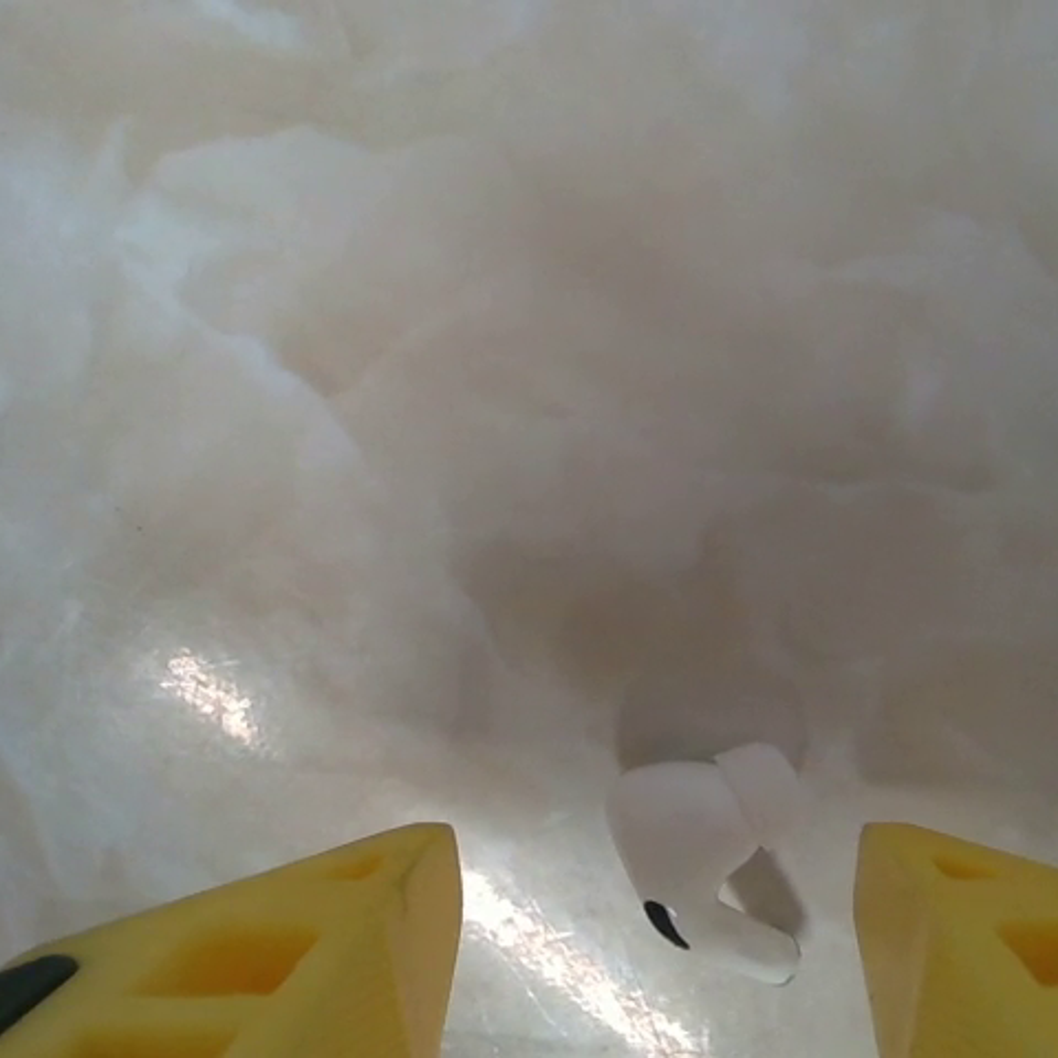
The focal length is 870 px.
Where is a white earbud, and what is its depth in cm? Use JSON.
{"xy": [688, 821], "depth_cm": 9.6}
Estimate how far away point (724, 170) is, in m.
0.096
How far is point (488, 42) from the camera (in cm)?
9.6
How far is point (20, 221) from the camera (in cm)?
10.3
